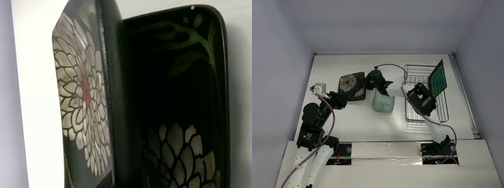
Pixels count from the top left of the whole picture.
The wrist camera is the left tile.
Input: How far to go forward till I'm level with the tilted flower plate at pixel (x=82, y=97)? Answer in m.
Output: Around 0.07 meters forward.
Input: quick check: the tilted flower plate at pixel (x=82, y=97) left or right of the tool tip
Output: Left.
